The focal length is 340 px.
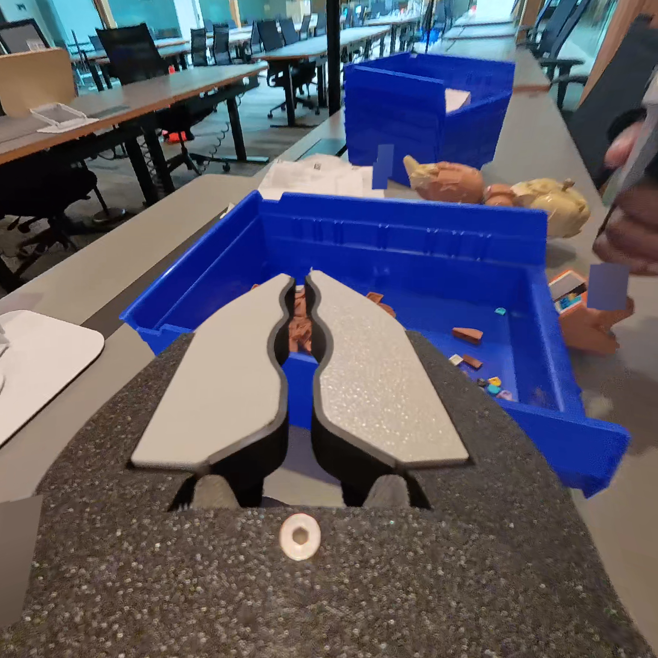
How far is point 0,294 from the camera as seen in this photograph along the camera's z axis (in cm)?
174.0

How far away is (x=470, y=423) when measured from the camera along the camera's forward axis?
0.075 metres

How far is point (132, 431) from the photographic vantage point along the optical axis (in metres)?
0.068

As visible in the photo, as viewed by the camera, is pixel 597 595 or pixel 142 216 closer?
pixel 597 595

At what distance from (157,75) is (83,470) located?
3507 mm

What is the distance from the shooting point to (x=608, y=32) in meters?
1.185

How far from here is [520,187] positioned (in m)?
0.396

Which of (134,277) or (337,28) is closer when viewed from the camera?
(134,277)

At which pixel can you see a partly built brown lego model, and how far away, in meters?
(586,329), 0.299 meters

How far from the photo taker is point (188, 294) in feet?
0.907

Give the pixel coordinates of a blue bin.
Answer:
[404, 238]

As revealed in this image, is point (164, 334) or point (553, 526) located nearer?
point (553, 526)

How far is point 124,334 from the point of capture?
35.0 centimetres

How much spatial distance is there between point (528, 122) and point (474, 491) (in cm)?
135.6

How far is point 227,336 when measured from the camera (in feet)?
0.303

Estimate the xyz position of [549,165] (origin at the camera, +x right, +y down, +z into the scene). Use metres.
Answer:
(0.510, -0.394, 0.822)

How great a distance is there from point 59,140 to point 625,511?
1.918 m

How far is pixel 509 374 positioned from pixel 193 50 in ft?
20.348

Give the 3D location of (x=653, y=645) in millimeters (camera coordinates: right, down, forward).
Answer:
(155, 151, 195)
